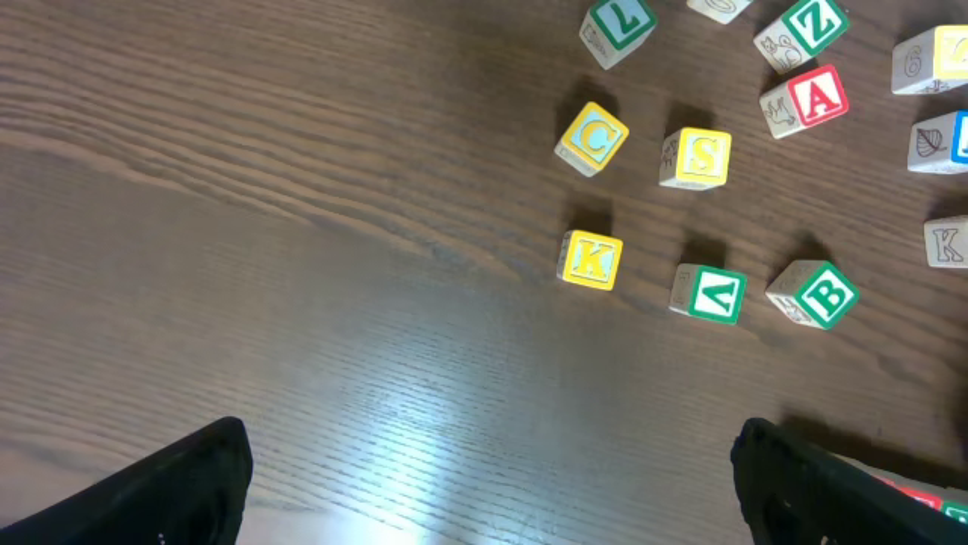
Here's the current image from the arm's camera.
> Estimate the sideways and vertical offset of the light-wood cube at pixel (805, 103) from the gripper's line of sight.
Right by 7.2 inches and up by 1.4 inches.
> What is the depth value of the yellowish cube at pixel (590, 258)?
11.2 inches.
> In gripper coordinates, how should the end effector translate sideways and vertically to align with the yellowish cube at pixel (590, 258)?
Right by 2.4 inches and down by 1.8 inches.
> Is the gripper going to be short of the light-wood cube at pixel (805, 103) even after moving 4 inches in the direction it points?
Yes.
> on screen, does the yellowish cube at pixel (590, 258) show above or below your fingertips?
Above.
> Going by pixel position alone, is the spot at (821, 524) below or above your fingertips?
Below.
